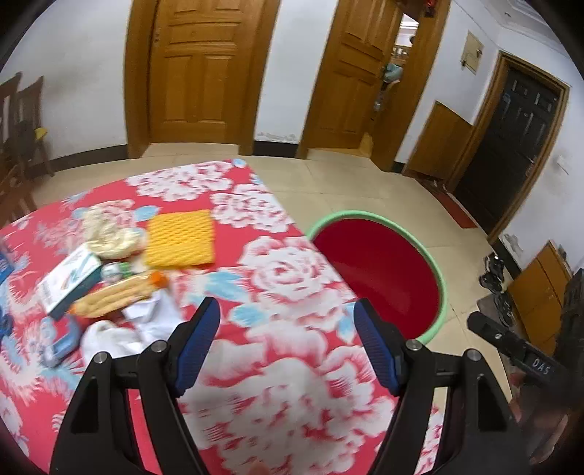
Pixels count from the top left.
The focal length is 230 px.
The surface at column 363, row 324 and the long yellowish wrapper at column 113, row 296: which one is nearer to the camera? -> surface at column 363, row 324
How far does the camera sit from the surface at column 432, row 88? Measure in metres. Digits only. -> 1.357
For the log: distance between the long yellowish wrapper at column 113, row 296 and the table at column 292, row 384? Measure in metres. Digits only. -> 0.165
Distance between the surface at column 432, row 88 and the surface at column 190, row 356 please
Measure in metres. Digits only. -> 2.332
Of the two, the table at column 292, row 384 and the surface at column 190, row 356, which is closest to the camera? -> surface at column 190, row 356
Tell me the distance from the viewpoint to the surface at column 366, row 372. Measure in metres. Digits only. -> 0.174
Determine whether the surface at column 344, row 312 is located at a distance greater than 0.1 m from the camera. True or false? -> True.
